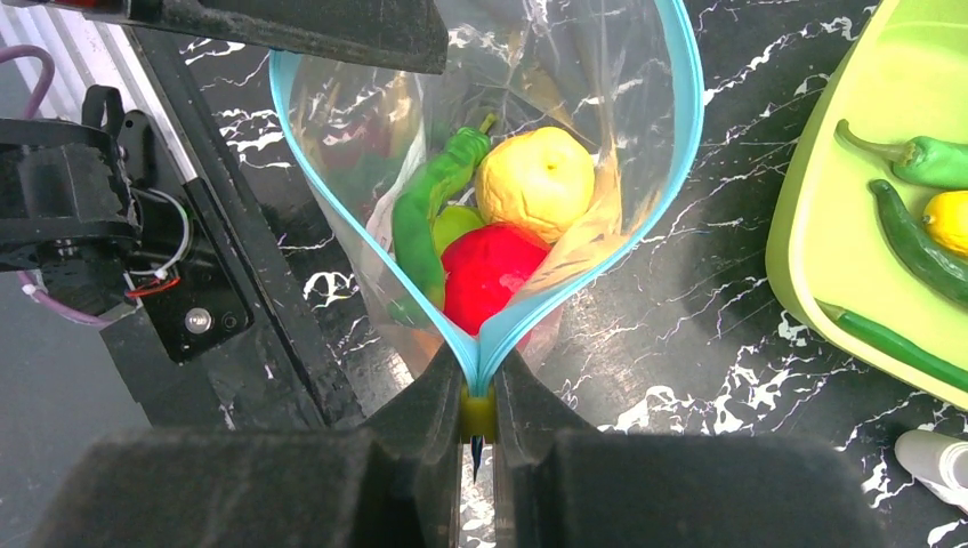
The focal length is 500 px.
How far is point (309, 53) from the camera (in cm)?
11.4
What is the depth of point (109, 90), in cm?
34.5
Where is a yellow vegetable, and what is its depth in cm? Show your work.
Pixel: (535, 171)
Endpoints: (521, 225), (553, 127)
Size in pixels = √((553 − 521)² + (225 − 127)²) = 103 px
True size ≈ 5.7 cm
Distance from the camera = focal length × true size / size in pixels = 500 × 5.7 / 103 = 27.7 cm
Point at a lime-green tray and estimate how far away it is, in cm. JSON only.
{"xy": [895, 90], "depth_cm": 37.6}
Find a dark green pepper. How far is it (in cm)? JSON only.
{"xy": [936, 267], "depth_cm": 34.9}
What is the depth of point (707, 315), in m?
0.38
